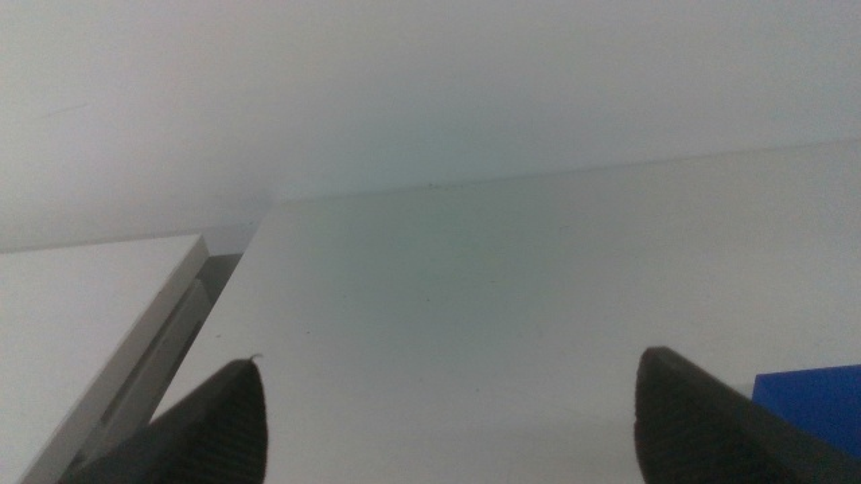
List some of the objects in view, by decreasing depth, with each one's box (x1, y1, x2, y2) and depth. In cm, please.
1. white cabinet: [0, 235, 207, 483], 49.8 cm
2. blue box: [752, 364, 861, 458], 26.5 cm

